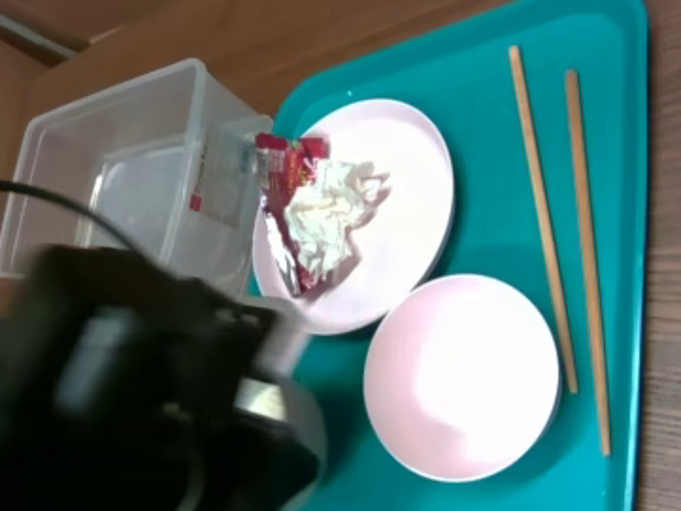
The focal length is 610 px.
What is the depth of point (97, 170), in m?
0.751
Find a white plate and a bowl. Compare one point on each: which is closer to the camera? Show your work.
White plate: pixel (378, 131), depth ≈ 46.7 cm
Bowl: pixel (461, 379), depth ≈ 38.4 cm
Compare the depths: 38.4 < 46.7
Closer: bowl
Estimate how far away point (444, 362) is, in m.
0.391
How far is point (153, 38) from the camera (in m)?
0.755
